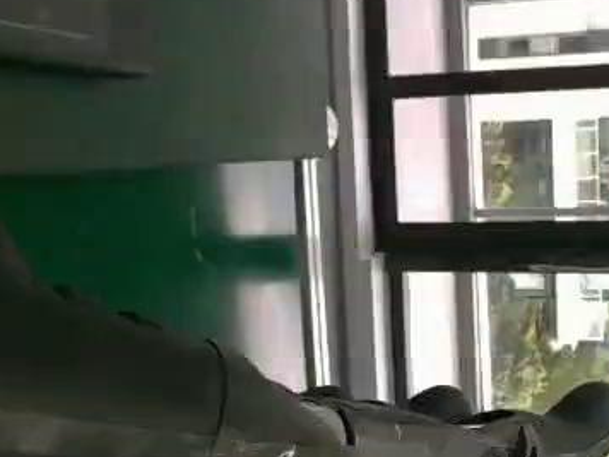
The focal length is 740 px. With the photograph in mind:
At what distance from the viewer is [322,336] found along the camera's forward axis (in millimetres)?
994

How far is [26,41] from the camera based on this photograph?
46.5cm

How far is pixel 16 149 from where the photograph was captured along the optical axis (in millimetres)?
495

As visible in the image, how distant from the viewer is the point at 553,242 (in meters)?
2.566
